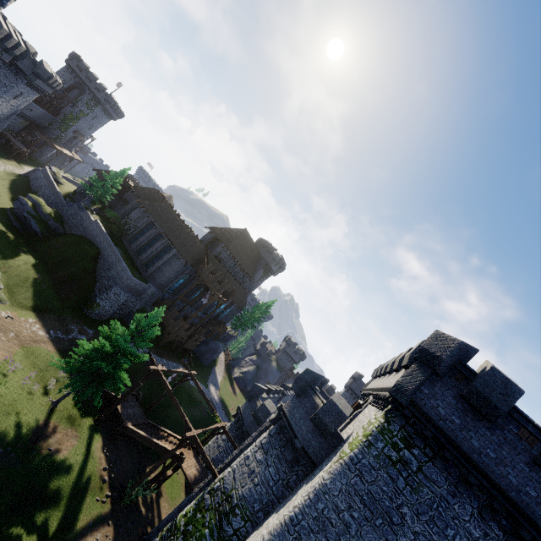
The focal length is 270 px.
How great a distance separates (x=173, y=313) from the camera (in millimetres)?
38344

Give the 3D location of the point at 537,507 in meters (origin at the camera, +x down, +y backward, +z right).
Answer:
(8.62, -9.84, 9.70)

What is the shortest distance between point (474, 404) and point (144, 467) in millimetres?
27533

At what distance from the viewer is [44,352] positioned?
24.1 metres

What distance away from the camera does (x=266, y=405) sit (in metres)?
27.9

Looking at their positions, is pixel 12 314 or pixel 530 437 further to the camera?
pixel 12 314

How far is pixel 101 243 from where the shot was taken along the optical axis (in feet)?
125

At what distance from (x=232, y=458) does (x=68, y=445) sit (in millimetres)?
11727

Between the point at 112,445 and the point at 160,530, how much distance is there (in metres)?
7.53

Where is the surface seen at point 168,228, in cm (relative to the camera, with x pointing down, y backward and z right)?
(-657, -4247, -1599)

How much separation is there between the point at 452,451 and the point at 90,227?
4643cm

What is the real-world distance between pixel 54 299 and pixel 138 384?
15845mm

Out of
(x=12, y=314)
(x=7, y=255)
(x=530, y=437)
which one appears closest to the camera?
(x=530, y=437)

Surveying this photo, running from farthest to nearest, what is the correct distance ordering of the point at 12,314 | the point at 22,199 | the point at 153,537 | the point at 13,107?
the point at 13,107
the point at 22,199
the point at 12,314
the point at 153,537

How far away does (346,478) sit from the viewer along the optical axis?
1181 centimetres

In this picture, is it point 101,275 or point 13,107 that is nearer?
point 101,275

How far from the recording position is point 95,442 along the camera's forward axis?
2133cm

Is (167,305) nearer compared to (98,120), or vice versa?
(167,305)

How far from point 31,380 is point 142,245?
24222mm

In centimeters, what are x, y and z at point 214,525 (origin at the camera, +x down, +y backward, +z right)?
(1499, -1591, -331)

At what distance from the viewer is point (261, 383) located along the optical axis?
227 feet

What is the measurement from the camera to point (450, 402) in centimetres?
1162

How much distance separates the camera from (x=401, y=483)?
11312mm
